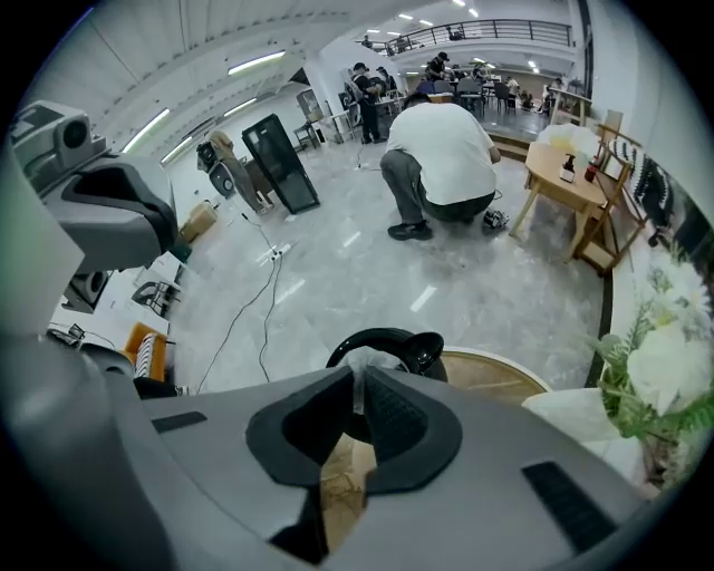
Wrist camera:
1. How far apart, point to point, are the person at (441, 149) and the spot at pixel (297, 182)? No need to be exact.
around 59 inches
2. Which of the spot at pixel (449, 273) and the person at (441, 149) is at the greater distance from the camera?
the spot at pixel (449, 273)
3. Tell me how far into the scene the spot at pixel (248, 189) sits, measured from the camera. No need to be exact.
around 77 inches
